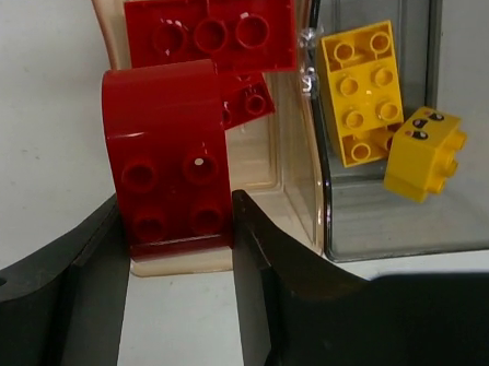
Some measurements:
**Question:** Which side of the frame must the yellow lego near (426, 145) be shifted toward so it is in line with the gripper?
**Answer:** left

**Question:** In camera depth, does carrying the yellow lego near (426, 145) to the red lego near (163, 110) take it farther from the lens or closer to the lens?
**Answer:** closer

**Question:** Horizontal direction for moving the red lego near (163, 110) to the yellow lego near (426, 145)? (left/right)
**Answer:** right

